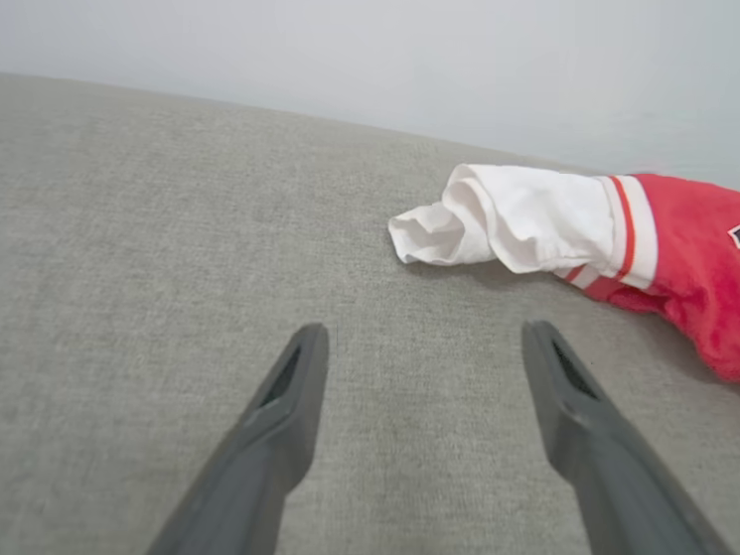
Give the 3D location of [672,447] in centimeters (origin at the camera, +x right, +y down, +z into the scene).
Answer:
(11.6, 6.6, 17.8)

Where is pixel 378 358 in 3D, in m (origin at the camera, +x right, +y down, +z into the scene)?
(0.004, 0.031, 0.191)

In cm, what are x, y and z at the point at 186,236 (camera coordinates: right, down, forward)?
(-8.1, -1.8, 22.9)

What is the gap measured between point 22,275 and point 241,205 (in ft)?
0.30

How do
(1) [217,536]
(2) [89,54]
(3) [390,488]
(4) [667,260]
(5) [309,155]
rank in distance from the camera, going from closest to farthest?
(1) [217,536]
(3) [390,488]
(4) [667,260]
(5) [309,155]
(2) [89,54]

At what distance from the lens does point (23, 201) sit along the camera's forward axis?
0.776 feet

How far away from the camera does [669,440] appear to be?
0.18m

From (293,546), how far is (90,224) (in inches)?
6.46

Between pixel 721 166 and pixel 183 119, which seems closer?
pixel 183 119

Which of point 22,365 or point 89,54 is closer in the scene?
point 22,365

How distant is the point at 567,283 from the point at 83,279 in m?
0.21

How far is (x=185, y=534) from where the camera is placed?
6.5cm

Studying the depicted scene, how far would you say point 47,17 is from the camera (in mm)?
407

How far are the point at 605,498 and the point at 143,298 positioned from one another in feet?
0.59

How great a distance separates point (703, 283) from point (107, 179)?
0.28 m

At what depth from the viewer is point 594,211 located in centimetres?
20.8

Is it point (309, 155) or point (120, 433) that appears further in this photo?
point (309, 155)

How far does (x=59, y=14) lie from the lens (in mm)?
405

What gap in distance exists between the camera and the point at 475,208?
205mm

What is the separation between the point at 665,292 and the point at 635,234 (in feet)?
0.11

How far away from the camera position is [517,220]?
20.2 cm

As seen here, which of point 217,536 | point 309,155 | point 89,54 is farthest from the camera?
point 89,54

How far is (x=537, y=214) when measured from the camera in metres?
0.21
